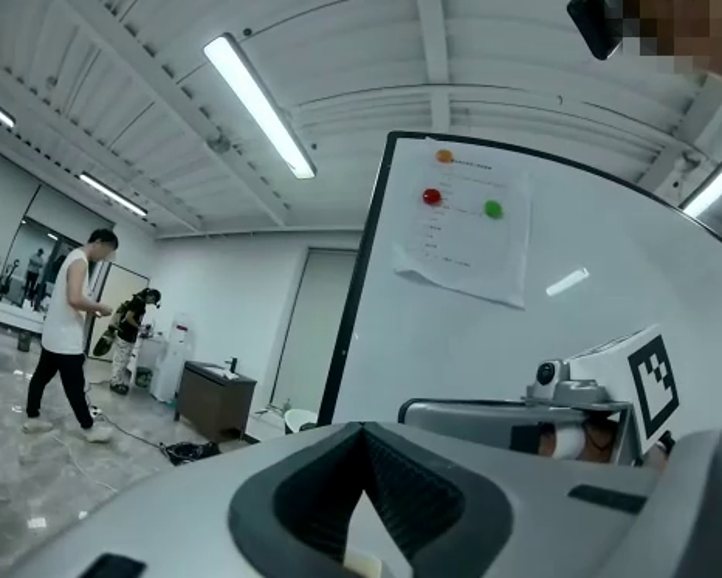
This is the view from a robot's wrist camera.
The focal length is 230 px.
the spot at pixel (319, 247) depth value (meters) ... 3.12
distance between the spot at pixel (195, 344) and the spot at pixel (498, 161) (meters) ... 4.05
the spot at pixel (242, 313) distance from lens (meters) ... 3.05
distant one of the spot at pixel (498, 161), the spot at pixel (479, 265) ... spot at pixel (498, 161)
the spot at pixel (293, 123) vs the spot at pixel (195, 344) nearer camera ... spot at pixel (293, 123)
